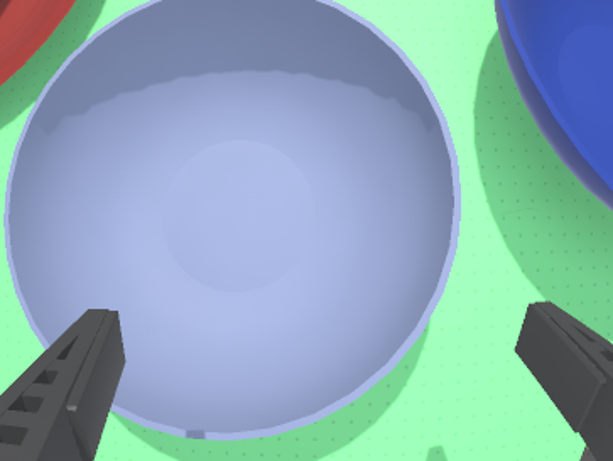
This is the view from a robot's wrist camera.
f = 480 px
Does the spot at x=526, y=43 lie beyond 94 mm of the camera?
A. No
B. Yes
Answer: B. Yes
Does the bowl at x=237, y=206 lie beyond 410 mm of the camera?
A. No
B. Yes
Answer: A. No
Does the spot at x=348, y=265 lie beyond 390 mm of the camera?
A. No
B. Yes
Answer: A. No
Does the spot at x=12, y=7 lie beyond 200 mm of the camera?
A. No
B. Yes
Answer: B. Yes
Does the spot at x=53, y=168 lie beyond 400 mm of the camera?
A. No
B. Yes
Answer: A. No
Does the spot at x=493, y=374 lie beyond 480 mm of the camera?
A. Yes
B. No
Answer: B. No
